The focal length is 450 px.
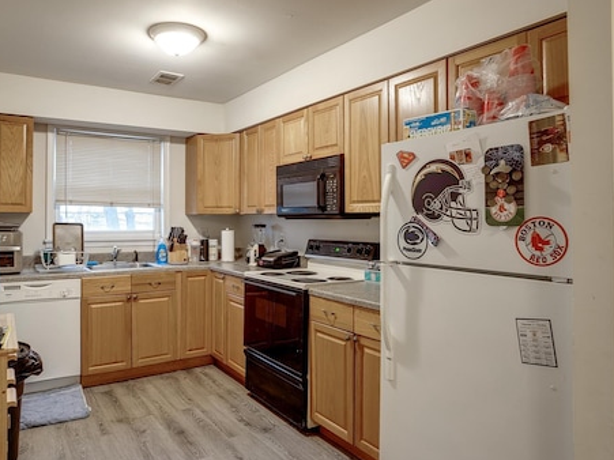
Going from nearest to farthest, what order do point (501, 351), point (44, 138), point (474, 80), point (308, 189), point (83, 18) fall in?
point (501, 351) → point (474, 80) → point (83, 18) → point (308, 189) → point (44, 138)

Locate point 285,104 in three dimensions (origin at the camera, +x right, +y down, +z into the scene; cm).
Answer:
(-18, -101, 358)

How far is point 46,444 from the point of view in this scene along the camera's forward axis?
8.36ft

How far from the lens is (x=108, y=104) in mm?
3859

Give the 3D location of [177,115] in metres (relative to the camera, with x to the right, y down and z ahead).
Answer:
(-1.25, -1.11, 4.22)

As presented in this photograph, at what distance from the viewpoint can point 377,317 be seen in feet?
7.51

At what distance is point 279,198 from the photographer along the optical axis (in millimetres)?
3586

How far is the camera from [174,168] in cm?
458

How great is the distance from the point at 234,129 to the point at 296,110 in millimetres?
1036

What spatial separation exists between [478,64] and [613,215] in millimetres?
1233

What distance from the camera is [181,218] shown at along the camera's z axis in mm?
4614

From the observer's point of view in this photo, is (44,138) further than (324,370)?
Yes

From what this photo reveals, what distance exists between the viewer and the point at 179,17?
100 inches

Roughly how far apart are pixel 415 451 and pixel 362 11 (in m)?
2.25

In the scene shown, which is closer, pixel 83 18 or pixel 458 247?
pixel 458 247

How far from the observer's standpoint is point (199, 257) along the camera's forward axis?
4.50 meters

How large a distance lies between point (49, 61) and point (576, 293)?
3.56m

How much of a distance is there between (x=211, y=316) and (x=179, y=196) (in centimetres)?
137

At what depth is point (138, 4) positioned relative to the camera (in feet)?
7.79

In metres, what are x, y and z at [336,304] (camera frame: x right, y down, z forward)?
(0.16, 0.42, 2.55)

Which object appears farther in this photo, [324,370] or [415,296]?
[324,370]

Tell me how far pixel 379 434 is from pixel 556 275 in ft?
4.20

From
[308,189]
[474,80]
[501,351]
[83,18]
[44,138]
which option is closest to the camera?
[501,351]
